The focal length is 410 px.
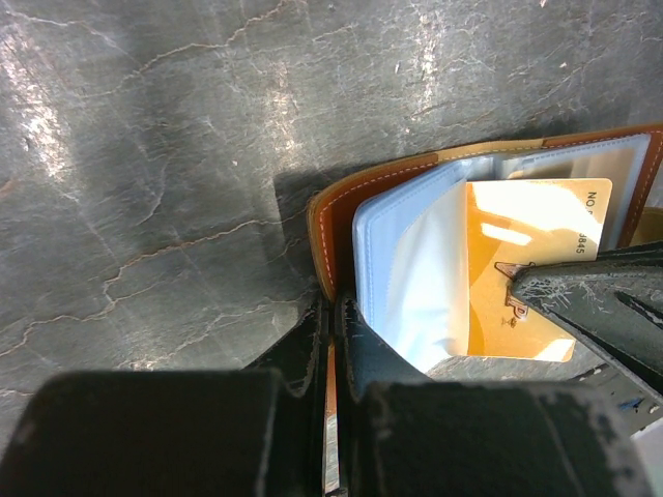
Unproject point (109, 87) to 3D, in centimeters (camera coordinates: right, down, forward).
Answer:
(-5.5, -3.9, 9.7)

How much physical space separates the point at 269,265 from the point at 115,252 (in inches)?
1.83

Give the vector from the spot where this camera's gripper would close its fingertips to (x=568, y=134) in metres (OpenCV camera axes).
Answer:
(0.099, -0.068, 0.019)

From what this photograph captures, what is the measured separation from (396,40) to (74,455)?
12.6cm

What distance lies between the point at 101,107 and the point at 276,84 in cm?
4.5

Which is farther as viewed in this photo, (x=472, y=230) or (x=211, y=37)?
(x=472, y=230)

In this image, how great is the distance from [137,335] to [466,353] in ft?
0.446

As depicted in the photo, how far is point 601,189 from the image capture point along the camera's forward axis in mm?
140

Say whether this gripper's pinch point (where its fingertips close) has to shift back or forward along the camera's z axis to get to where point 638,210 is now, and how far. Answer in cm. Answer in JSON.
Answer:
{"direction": "forward", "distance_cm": 2.8}

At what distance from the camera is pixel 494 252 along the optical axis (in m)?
0.162

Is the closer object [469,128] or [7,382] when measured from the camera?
[7,382]

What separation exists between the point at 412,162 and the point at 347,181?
0.087ft

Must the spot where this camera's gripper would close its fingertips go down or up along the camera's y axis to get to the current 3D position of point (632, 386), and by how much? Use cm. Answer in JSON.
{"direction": "down", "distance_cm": 8.9}

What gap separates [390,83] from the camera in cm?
12.7

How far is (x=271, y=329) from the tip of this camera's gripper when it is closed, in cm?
2.4

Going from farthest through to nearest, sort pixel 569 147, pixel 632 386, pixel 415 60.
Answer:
1. pixel 632 386
2. pixel 569 147
3. pixel 415 60

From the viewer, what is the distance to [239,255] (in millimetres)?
131

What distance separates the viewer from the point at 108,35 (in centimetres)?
9.3

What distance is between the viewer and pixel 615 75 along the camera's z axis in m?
0.165

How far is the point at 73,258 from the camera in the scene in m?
0.111

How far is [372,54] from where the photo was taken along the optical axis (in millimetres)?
120

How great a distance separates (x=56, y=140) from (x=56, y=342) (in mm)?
60

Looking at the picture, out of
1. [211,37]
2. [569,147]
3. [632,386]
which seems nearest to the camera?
[211,37]

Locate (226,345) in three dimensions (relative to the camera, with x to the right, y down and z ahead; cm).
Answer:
(-4.0, 3.4, 14.4)

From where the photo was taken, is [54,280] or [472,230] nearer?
[54,280]

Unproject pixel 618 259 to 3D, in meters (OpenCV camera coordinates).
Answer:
(0.106, 0.004, 0.152)

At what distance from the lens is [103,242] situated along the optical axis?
0.112 metres
